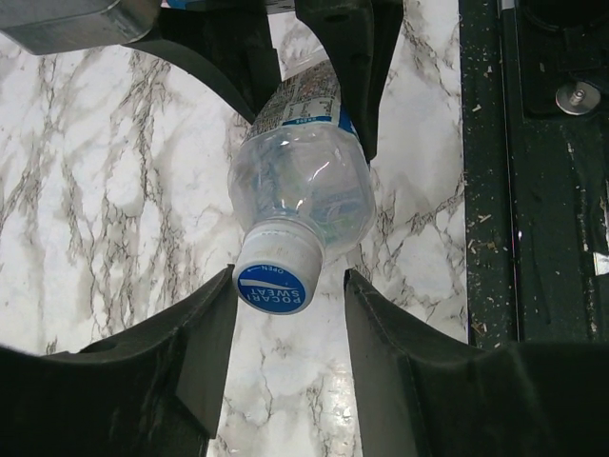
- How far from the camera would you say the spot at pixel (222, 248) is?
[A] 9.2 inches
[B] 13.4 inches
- [B] 13.4 inches
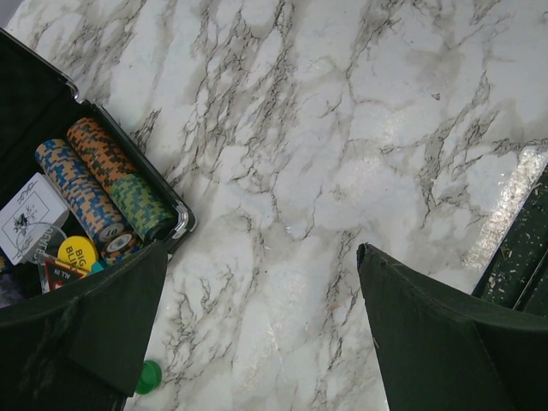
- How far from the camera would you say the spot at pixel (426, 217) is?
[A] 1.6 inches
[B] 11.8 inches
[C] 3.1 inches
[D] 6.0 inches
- [B] 11.8 inches
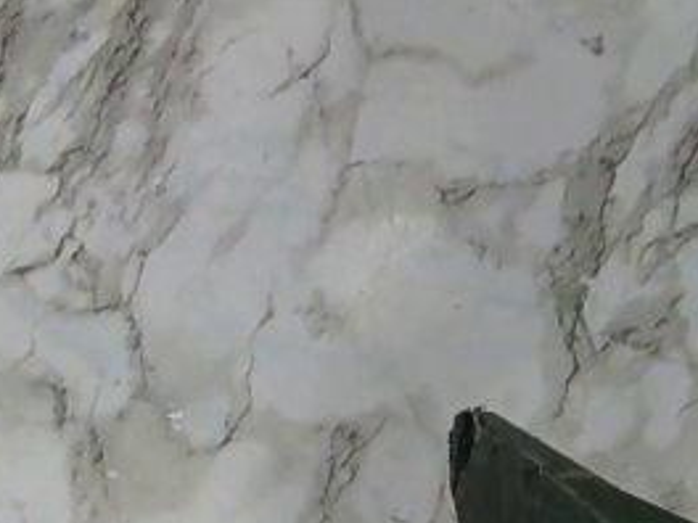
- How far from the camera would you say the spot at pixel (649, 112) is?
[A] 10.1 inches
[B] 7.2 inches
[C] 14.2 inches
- [C] 14.2 inches
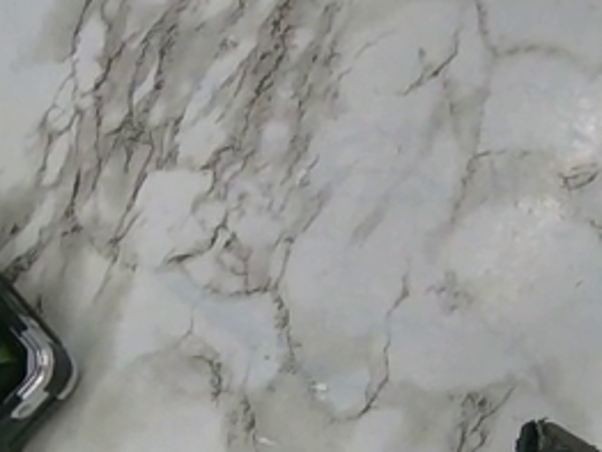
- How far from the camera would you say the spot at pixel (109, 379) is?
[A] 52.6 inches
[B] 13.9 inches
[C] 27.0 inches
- [B] 13.9 inches
